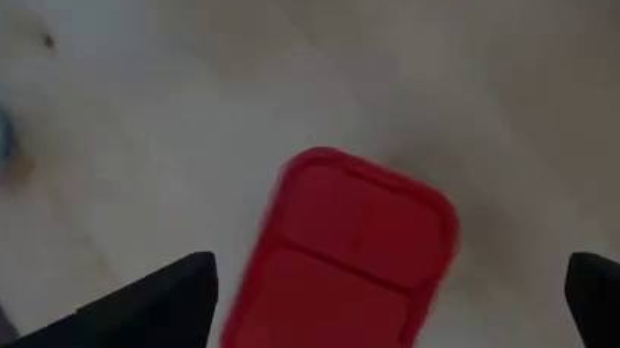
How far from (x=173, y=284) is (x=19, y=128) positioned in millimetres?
182

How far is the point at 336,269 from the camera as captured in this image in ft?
0.401

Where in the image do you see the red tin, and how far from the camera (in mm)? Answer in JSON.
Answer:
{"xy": [342, 286], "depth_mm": 122}

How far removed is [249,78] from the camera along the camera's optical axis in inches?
8.37

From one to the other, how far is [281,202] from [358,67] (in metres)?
0.098

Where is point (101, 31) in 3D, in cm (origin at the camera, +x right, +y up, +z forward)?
(-9.0, 6.2, 22.4)

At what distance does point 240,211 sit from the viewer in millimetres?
213

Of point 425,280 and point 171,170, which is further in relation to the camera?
point 171,170

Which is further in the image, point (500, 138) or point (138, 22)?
point (138, 22)

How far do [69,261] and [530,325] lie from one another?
0.655 ft

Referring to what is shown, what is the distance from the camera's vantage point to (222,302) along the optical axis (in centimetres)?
21.3

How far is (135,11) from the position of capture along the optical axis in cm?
22.1

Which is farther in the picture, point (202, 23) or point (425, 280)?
point (202, 23)

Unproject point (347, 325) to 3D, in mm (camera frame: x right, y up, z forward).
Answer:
(9, -38, 122)

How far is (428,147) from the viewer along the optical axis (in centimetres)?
20.0

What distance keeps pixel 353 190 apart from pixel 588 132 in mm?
123

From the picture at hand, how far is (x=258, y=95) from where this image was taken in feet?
0.695

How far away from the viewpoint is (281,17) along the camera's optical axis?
21.1 centimetres
